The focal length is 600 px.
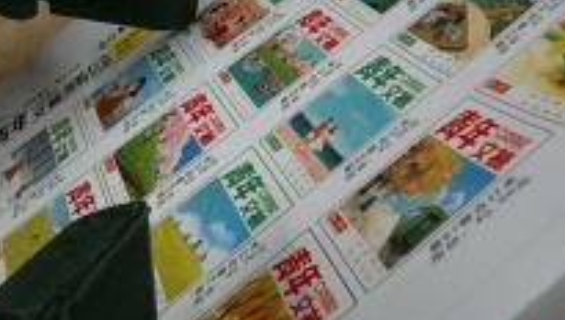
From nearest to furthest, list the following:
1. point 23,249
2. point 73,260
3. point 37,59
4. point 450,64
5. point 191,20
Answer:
point 73,260 < point 450,64 < point 23,249 < point 191,20 < point 37,59

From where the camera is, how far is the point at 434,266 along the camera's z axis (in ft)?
0.251

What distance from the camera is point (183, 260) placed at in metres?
0.107

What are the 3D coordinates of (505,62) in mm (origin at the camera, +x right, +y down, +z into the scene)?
(35, -15, 93)

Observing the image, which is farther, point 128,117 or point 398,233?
point 128,117

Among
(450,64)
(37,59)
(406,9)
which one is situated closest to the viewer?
(450,64)

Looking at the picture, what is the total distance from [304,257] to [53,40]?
0.158 m

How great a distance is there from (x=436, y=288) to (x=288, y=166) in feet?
0.134

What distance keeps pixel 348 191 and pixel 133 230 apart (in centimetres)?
3.3

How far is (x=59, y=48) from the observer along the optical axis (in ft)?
0.685

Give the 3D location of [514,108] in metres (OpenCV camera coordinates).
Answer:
(0.034, -0.007, 0.086)

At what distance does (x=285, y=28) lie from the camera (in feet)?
0.483

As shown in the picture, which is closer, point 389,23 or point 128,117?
point 389,23

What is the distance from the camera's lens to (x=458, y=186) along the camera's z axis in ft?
0.271

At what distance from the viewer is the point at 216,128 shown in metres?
0.134

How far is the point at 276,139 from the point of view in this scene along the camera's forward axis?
11.6 centimetres

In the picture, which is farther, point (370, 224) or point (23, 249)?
point (23, 249)

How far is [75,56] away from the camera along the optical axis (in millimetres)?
200

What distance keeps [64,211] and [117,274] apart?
0.250ft

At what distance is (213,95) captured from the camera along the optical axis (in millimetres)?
145

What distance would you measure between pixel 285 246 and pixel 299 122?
0.029m

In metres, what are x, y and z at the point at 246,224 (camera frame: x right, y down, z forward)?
(-0.006, 0.011, 0.103)

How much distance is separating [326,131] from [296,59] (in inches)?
1.27
